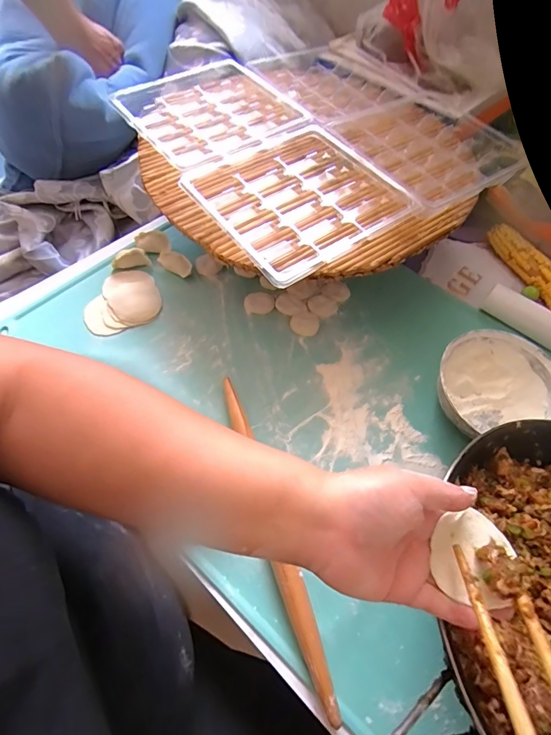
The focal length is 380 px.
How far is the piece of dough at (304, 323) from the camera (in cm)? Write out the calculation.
Opposite edges: (289, 323), (320, 323)
Real size ≈ 4.2 cm
Size in the image = 320 - 289 = 31 px
Depth = focal length × real size / size in the image = 380 × 4.2 / 31 = 51.5 cm
